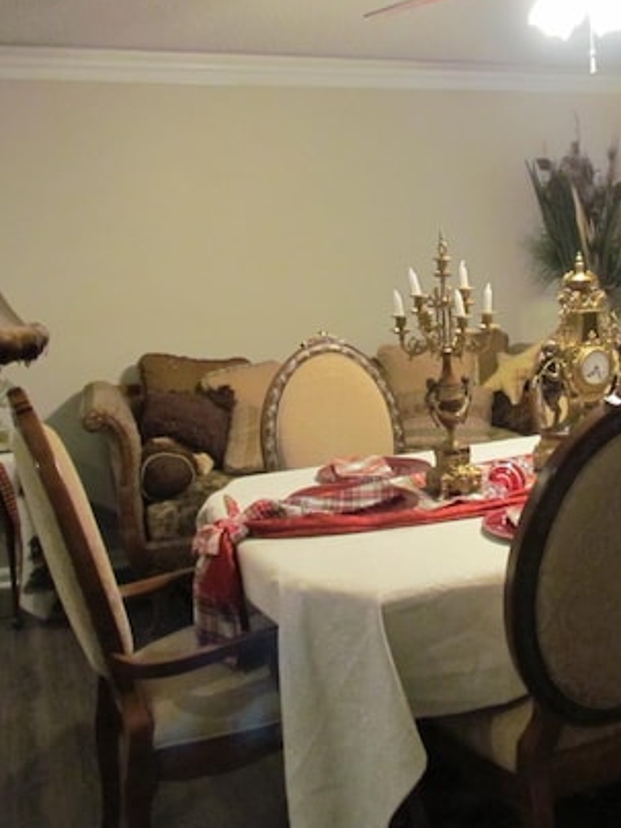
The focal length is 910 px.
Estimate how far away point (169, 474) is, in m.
3.51
